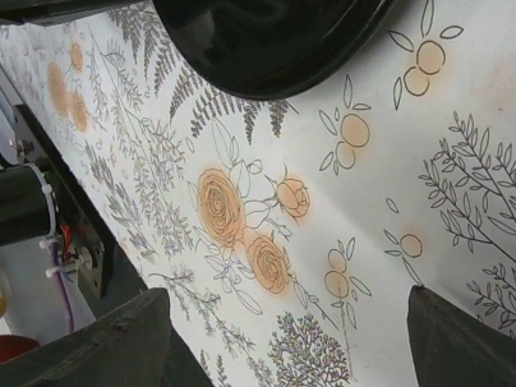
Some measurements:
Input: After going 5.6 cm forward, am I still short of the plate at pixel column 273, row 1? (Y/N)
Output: Y
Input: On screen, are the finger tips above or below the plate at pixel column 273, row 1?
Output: below
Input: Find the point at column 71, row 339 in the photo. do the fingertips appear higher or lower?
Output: higher
